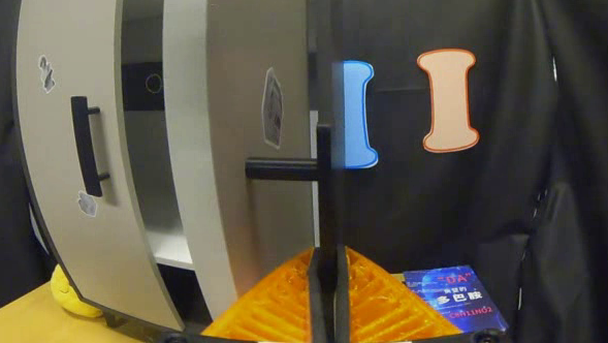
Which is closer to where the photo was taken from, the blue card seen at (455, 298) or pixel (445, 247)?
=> the blue card seen at (455, 298)
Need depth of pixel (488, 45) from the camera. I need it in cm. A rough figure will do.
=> 78 cm
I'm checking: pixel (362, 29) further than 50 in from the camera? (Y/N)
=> N
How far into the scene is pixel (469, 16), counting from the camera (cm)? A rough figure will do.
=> 76 cm
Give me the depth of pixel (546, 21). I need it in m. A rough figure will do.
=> 0.65 m
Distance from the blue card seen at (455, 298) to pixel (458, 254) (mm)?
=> 410 mm
